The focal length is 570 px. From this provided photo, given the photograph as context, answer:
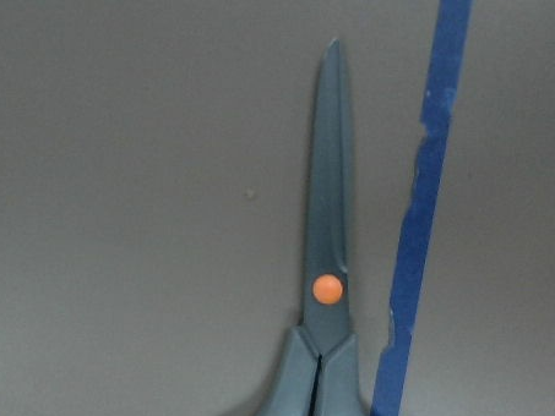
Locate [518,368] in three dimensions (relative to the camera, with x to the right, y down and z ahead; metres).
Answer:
(0.084, 0.056, 0.202)

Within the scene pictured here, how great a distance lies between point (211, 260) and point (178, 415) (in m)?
0.061

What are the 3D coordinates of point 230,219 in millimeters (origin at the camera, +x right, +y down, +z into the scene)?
(-16, 4, 197)

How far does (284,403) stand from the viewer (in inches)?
7.89

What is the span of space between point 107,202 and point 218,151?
0.043 m

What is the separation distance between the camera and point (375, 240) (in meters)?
0.197

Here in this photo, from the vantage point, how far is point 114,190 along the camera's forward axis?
0.647 feet

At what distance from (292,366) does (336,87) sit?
0.316 feet

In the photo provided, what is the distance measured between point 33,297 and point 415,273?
137 millimetres

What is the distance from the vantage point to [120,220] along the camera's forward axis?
198 mm

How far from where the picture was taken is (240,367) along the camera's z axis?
20.4 cm

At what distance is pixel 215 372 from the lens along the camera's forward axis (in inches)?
8.06

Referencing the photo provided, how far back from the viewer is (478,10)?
187mm

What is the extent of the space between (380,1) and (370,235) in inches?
2.99

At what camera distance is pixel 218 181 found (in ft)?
0.643

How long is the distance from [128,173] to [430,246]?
10.7cm

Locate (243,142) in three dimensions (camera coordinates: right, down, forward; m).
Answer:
(-0.012, -0.022, 0.194)

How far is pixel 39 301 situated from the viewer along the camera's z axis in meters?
0.203
